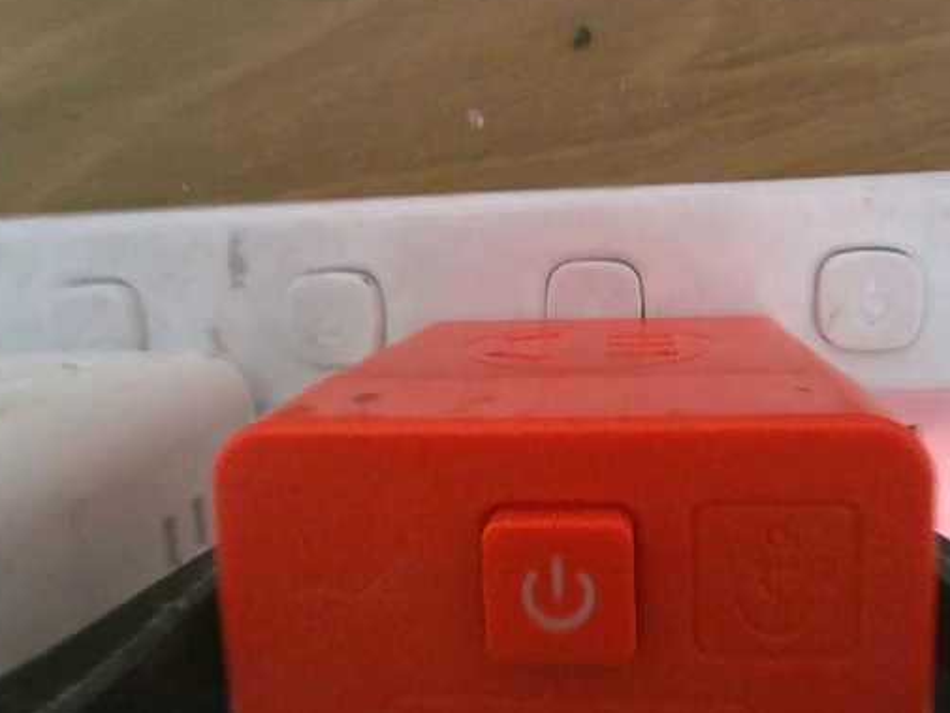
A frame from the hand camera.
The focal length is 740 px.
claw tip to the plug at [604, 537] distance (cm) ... 4.1
